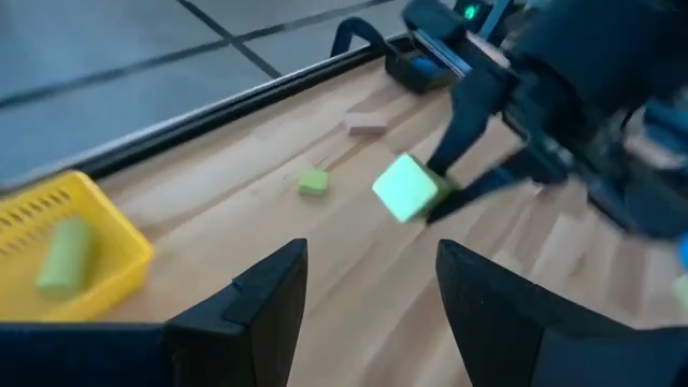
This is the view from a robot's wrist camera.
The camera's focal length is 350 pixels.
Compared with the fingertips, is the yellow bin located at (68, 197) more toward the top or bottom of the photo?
Top.
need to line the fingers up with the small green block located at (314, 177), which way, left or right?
left
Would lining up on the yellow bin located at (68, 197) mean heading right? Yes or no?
No.
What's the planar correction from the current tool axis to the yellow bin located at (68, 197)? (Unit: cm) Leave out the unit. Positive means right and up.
[-25.4, -4.8]
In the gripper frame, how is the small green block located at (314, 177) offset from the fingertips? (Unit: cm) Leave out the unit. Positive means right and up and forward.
[-5.0, -6.7, 30.8]
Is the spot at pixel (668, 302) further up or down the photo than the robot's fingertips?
Down.
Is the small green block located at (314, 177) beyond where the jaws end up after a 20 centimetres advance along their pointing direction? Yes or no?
Yes.
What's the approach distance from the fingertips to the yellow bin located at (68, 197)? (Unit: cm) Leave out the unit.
18.5
